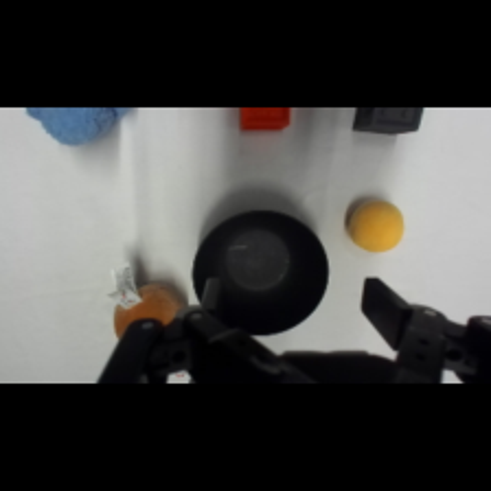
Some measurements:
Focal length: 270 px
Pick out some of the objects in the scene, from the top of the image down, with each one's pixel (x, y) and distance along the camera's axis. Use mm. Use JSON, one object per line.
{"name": "yellow ball", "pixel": [378, 226], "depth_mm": 330}
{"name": "black bowl", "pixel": [272, 272], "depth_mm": 391}
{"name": "orange plush toy", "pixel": [161, 303], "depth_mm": 357}

